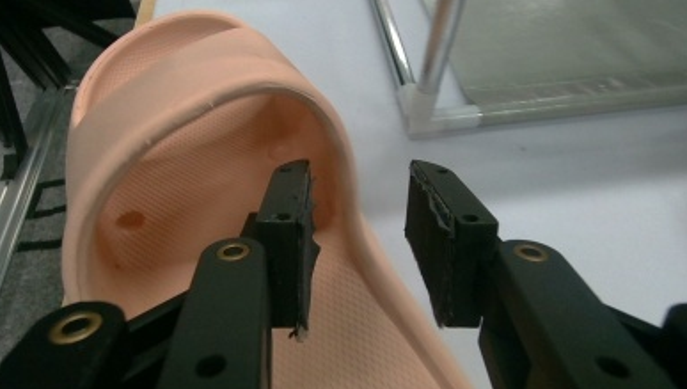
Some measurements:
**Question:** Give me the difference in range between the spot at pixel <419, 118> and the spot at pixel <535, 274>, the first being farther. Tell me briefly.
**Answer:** The spot at pixel <419, 118> is 11.7 centimeters farther back.

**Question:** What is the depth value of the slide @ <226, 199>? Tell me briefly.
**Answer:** The slide @ <226, 199> sits about 16.0 centimeters away.

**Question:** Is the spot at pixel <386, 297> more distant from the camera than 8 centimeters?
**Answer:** Yes.

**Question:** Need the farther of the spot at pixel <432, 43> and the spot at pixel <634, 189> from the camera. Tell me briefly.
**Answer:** The spot at pixel <634, 189>, I'd say.

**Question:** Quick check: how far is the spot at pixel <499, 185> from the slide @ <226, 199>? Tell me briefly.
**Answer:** I'd say 12.3 centimeters.

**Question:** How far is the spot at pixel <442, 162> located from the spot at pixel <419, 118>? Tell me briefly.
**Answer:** Roughly 2.4 centimeters.

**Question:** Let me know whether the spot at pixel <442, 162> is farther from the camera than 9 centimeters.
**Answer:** Yes.

